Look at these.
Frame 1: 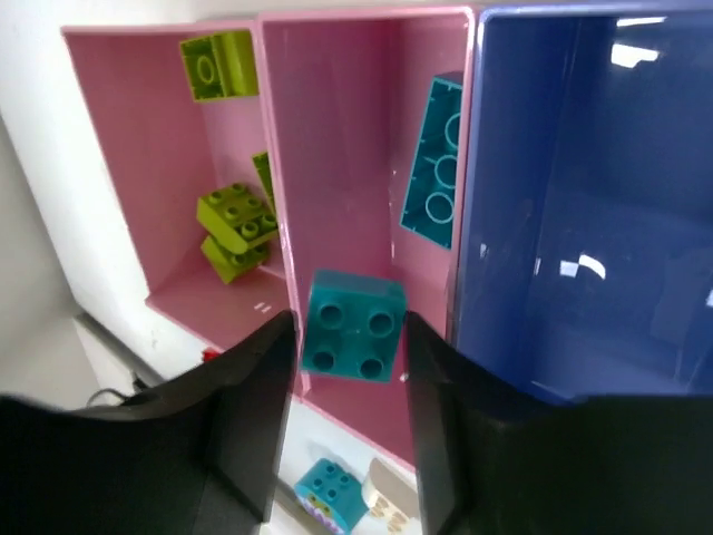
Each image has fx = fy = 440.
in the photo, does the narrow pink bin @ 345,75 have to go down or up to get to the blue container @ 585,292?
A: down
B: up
A

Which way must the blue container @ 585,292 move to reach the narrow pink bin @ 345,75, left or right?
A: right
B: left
B

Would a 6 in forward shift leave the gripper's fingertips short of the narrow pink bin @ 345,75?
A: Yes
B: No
B

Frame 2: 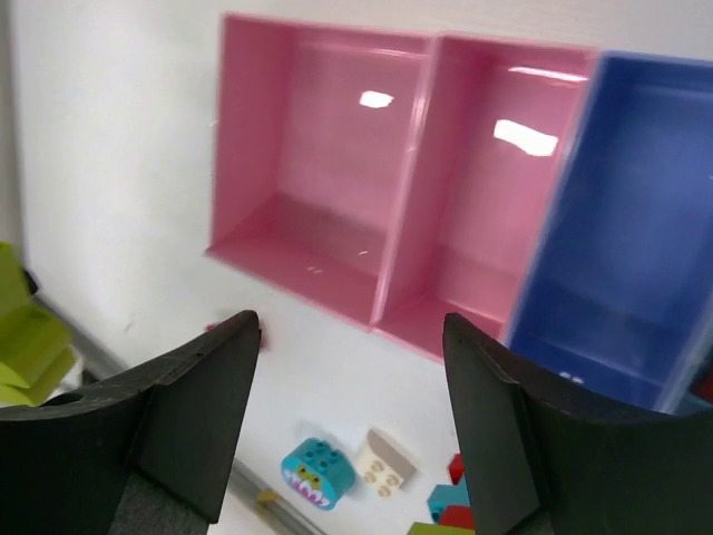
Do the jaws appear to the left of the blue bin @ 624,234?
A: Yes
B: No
A

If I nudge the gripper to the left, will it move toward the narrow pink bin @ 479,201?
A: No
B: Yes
A

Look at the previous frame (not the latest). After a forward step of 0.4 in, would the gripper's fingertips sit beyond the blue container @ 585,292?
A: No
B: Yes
A

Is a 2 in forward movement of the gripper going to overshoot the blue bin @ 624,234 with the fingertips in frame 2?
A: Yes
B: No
B

